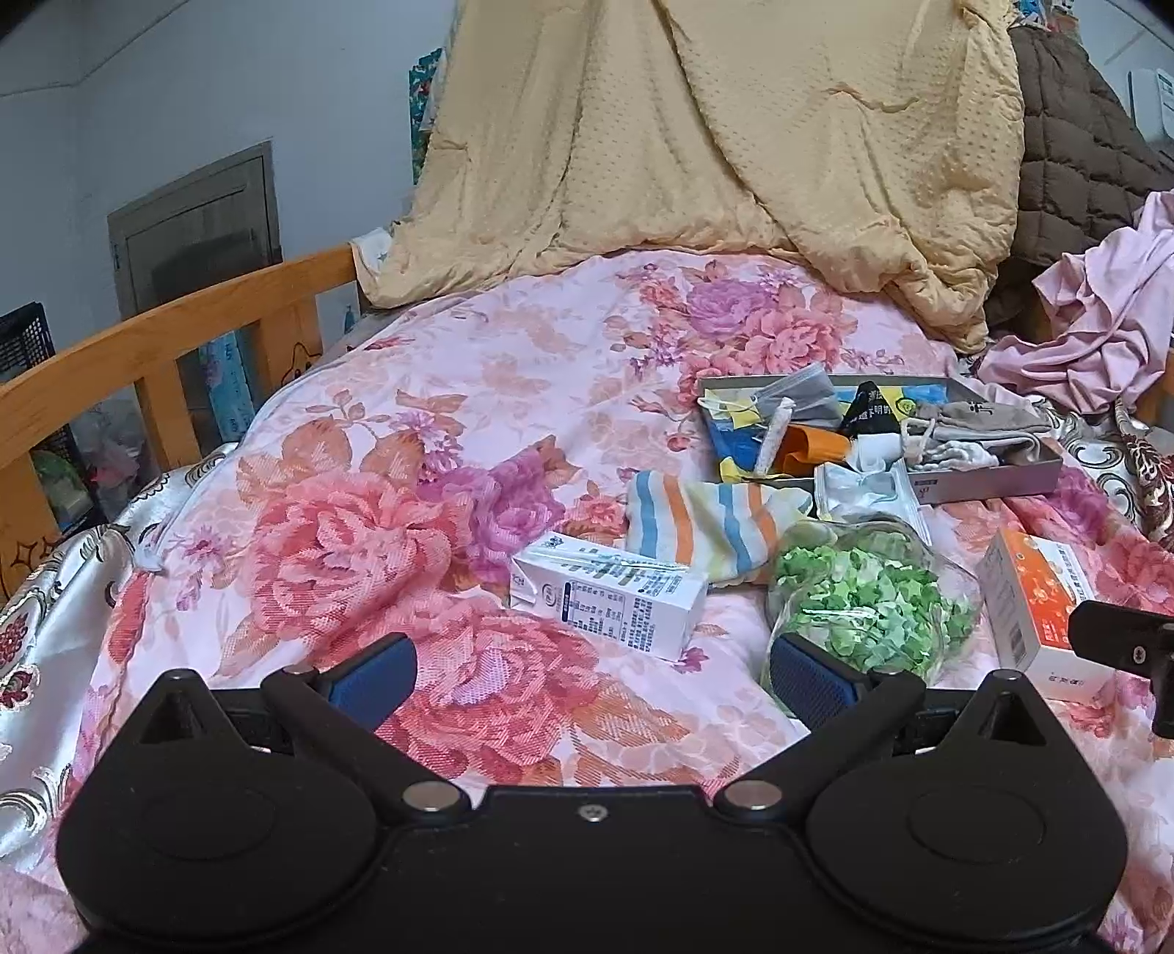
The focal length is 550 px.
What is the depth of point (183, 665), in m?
0.220
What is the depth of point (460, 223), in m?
0.921
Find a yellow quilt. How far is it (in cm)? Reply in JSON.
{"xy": [698, 147], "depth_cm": 83.1}
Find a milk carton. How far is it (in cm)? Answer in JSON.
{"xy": [610, 599], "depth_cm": 30.9}
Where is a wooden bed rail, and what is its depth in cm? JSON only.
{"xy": [169, 346], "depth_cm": 39.3}
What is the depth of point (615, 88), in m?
0.807
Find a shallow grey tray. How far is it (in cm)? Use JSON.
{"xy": [984, 481], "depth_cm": 40.5}
